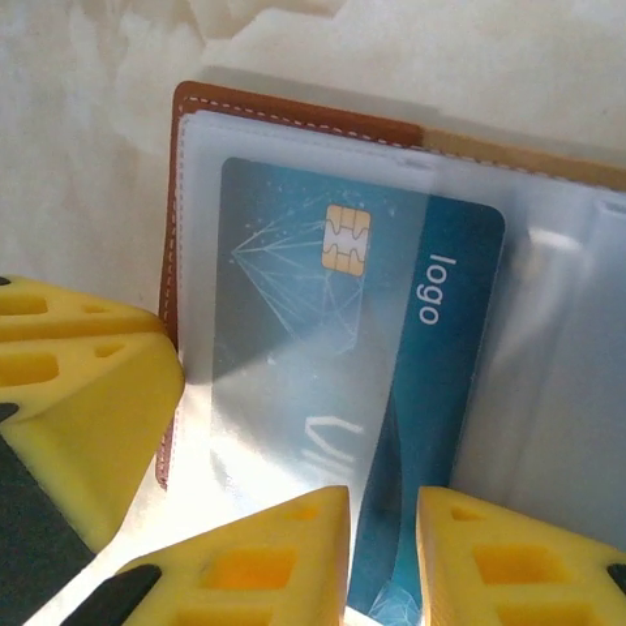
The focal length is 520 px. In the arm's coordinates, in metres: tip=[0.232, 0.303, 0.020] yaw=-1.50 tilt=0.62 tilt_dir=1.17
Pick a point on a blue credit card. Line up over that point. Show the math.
Blue credit card: pixel (344, 313)
Where the gripper would land: (393, 506)
Offset right in the picture ≈ -0.008 m
Offset up in the picture ≈ 0.036 m
Picture right, in the arm's axes = (cos(yaw), sin(yaw)) = (cos(-1.50), sin(-1.50)) = (0.071, -0.997)
Picture up, in the arm's axes = (-sin(yaw), cos(yaw)) = (0.997, 0.071)
Move = offset right × picture right + offset up × picture up = -0.008 × (0.071, -0.997) + 0.036 × (0.997, 0.071) = (0.035, 0.011) m
New position = tip + move = (0.232, 0.303) + (0.035, 0.011) = (0.267, 0.314) m
Distance to move = √(0.035² + 0.011²) = 0.037 m
Lined up before moving (within 0.02 m)? 0.037 ≥ 0.02, so no
